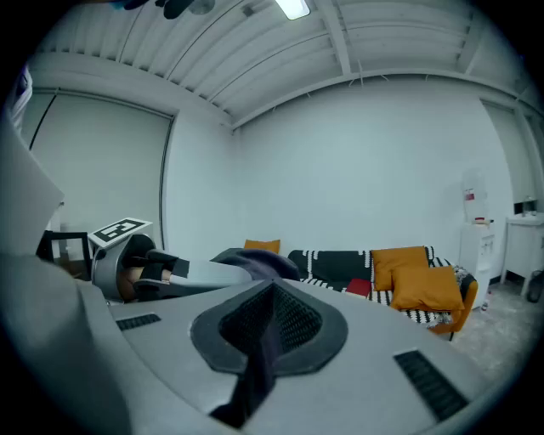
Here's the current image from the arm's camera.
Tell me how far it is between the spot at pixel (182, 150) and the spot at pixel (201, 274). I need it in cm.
188

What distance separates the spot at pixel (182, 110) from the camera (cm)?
128

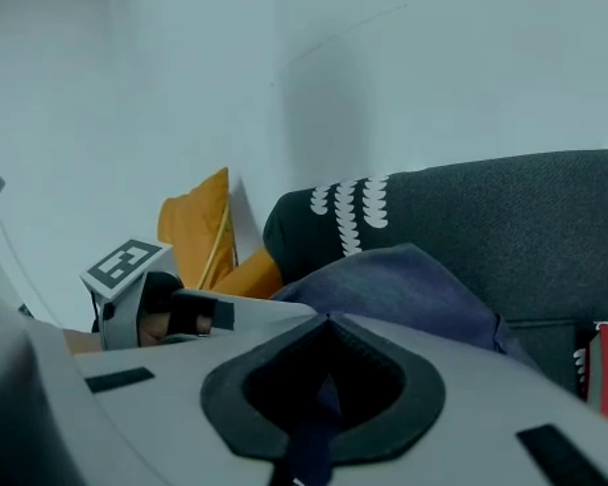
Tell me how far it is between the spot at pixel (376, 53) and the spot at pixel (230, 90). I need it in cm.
42

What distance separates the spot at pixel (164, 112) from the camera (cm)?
71

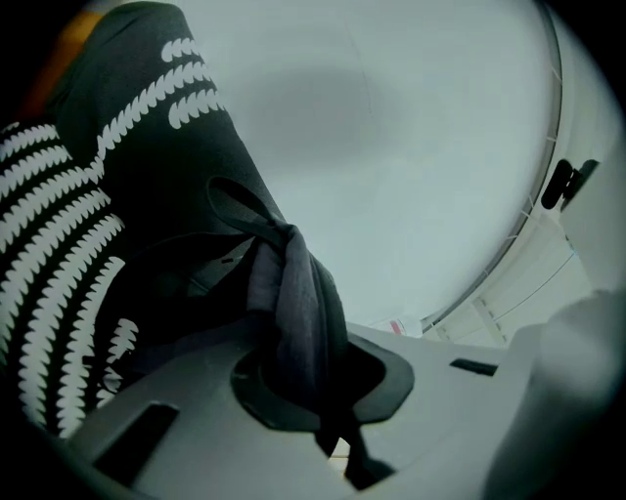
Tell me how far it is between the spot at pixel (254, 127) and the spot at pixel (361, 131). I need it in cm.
24

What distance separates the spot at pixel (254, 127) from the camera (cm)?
24

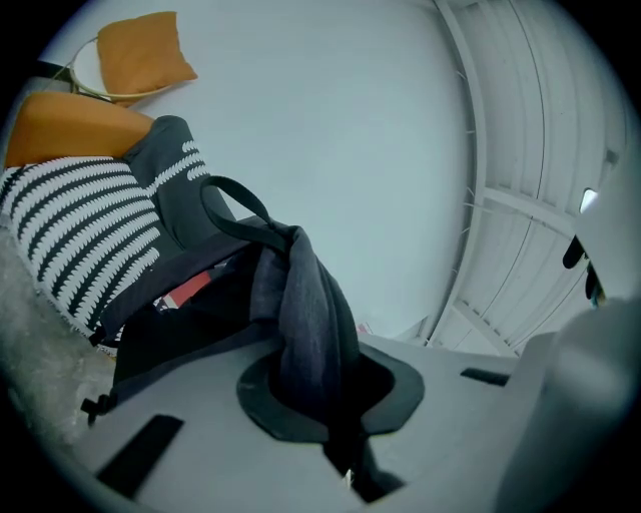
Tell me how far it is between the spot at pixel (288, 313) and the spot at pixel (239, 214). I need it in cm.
83

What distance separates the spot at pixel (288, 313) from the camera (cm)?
9

